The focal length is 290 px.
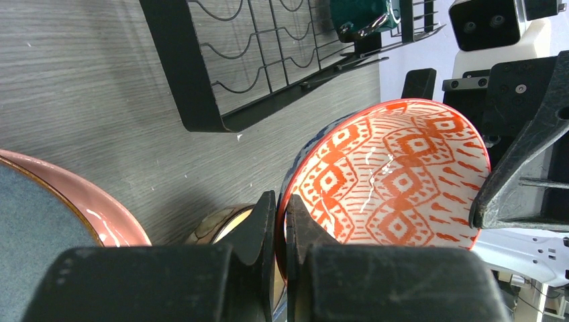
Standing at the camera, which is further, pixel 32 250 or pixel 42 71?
pixel 42 71

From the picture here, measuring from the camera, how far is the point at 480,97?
0.22 metres

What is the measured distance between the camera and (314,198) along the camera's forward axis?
164 millimetres

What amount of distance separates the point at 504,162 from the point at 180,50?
212 millimetres

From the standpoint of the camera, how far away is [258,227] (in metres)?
0.09

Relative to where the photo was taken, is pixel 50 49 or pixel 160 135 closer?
pixel 50 49

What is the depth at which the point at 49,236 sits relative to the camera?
135 millimetres

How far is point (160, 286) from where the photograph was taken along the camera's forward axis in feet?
0.10

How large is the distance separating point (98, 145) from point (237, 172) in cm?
15.0

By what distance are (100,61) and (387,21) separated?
0.37m

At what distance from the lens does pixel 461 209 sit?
160 millimetres

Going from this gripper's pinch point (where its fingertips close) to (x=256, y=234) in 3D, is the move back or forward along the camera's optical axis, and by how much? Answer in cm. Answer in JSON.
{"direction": "back", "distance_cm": 6.1}

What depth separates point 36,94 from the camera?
0.18 meters

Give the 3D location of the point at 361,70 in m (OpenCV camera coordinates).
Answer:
(0.167, -0.198, 0.624)

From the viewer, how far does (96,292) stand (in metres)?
0.03

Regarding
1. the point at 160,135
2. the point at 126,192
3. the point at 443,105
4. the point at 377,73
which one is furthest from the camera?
the point at 377,73

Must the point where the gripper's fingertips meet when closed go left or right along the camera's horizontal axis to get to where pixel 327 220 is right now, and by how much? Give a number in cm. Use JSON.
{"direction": "right", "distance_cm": 2.8}

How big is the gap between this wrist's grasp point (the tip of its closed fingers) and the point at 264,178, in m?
0.23

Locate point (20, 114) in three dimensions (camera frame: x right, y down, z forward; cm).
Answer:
(-16.3, -2.9, 17.7)

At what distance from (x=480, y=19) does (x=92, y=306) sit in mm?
265

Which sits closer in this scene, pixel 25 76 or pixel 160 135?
pixel 25 76

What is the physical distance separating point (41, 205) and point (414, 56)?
2.463 ft

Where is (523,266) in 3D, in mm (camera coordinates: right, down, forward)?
(351, 154, 421)

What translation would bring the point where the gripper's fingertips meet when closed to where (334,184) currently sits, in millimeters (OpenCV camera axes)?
(32, -5, 20)

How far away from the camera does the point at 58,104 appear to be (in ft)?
0.63

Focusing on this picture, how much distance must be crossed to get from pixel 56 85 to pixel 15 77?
20mm

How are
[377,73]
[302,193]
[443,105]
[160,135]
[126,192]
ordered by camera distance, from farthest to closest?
[377,73]
[160,135]
[126,192]
[302,193]
[443,105]
